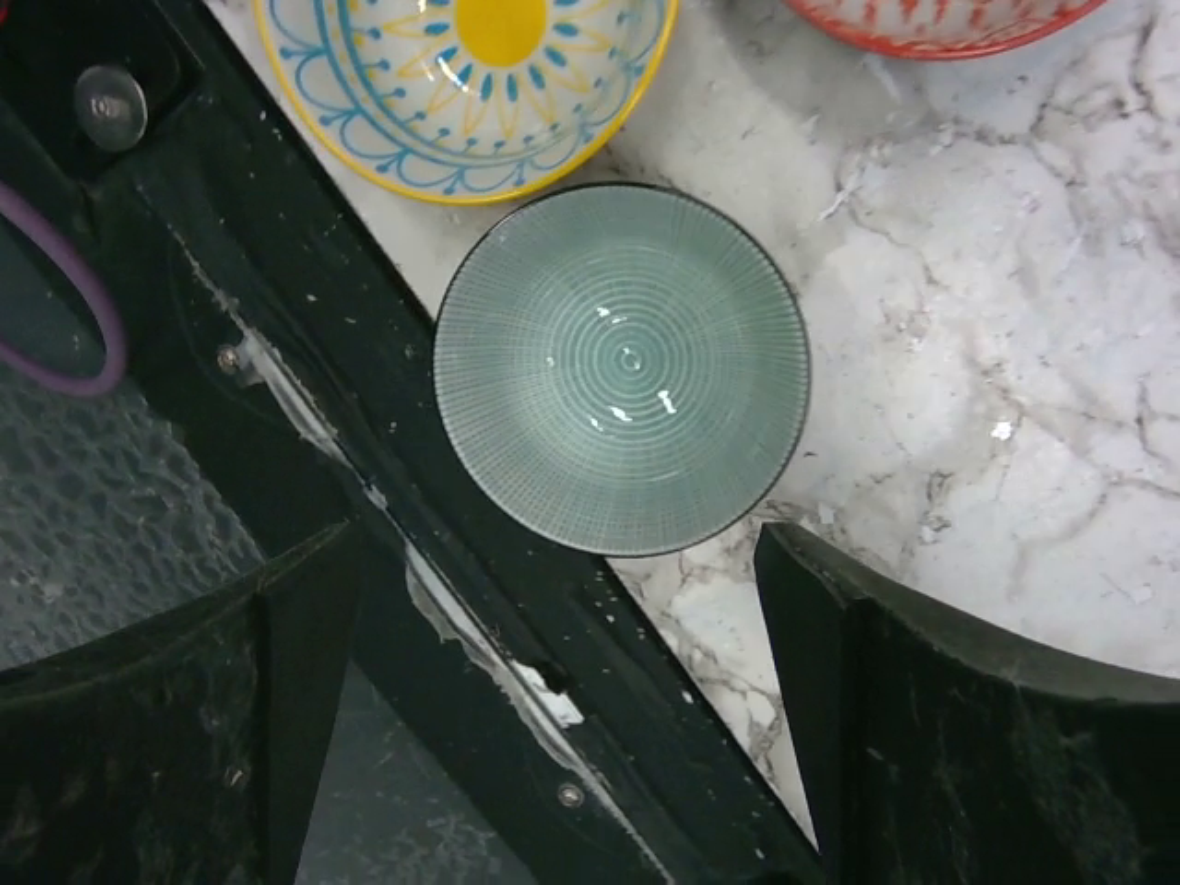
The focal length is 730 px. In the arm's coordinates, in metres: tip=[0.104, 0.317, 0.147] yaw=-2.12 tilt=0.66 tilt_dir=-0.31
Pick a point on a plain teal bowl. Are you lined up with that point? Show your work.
Plain teal bowl: pixel (622, 369)
Where the gripper would land if lowered vertically: (628, 418)
Error right in the picture ≈ -0.003 m
Error up in the picture ≈ 0.017 m
Picture right, in the arm's axes = (cos(yaw), sin(yaw)) = (cos(-2.12), sin(-2.12)) = (-0.522, -0.853)
Picture up, in the arm's axes = (-sin(yaw), cos(yaw)) = (0.853, -0.522)
Move = error right · picture right + error up · picture up = -0.003 · (-0.522, -0.853) + 0.017 · (0.853, -0.522) = (0.016, -0.006) m
Target = tip + move = (0.104, 0.317) + (0.016, -0.006) = (0.120, 0.311) m
Distance to move = √(0.016² + (-0.006)²) = 0.017 m
Lined up (within 0.02 m)? 0.017 < 0.02, so yes
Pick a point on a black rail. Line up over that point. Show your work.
Black rail: pixel (463, 646)
Where the gripper would land if lowered vertically: (628, 418)
Error right in the picture ≈ -0.074 m
Error up in the picture ≈ -0.107 m
Picture right, in the arm's axes = (cos(yaw), sin(yaw)) = (cos(-2.12), sin(-2.12)) = (-0.522, -0.853)
Picture up, in the arm's axes = (-sin(yaw), cos(yaw)) = (0.853, -0.522)
Move = error right · picture right + error up · picture up = -0.074 · (-0.522, -0.853) + (-0.107) · (0.853, -0.522) = (-0.053, 0.119) m
Target = tip + move = (0.104, 0.317) + (-0.053, 0.119) = (0.051, 0.436) m
Distance to move = √((-0.053)² + 0.119²) = 0.130 m
Lined up before moving (within 0.02 m)? 0.130 ≥ 0.02, so no
